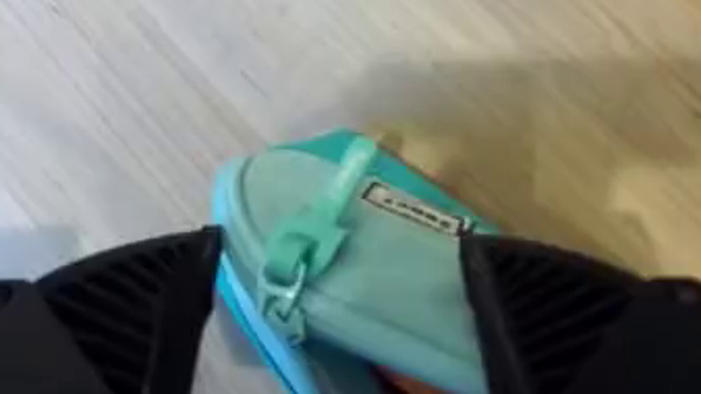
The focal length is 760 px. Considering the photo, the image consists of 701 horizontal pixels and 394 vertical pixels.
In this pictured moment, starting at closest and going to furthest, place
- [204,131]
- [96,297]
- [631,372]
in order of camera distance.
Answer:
1. [631,372]
2. [96,297]
3. [204,131]

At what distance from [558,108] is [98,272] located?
0.565 ft

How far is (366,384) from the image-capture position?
216 millimetres

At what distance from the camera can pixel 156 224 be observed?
0.949 ft

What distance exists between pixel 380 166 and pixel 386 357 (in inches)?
2.99

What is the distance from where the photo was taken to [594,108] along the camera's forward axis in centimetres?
26.3

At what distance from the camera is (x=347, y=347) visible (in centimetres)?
20.6

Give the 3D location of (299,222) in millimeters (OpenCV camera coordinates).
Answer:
(-14, 7, 214)

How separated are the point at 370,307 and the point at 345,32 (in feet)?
0.369

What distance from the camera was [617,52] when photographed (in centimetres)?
26.0

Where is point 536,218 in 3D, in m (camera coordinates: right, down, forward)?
(0.065, 0.008, 0.268)

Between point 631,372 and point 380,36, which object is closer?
point 631,372

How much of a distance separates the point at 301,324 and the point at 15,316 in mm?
86

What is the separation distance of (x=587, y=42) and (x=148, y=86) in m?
0.160

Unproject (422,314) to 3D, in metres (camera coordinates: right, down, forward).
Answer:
(0.019, 0.031, 0.205)

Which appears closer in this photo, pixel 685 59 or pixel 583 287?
pixel 583 287

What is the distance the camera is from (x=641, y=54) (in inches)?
10.19

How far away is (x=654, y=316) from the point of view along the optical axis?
134 mm

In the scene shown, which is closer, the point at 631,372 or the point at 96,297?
the point at 631,372

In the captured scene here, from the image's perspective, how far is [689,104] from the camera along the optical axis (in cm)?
25.8

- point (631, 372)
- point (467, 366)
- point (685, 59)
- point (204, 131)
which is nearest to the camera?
point (631, 372)

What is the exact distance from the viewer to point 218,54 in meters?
0.281

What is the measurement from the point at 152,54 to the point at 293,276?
4.88 inches
